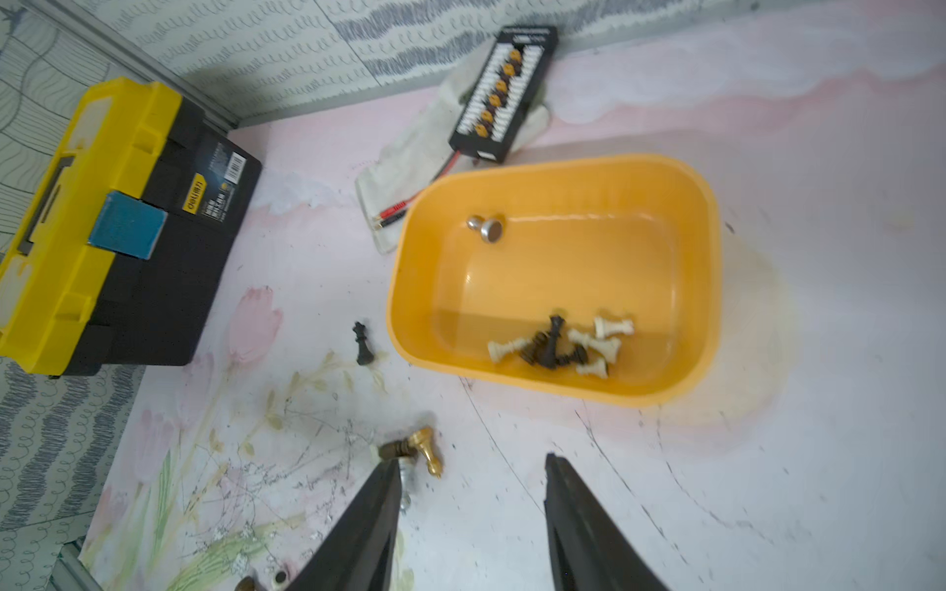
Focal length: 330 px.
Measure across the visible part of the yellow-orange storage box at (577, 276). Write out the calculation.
Physical span ~ 24.3 cm
Edges: (394, 267), (719, 284)
Span in the image = sqrt((719 - 394)**2 + (284 - 267)**2) = 325 px
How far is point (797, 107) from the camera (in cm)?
26.0
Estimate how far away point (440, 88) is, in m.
0.406
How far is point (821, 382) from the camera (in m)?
0.216
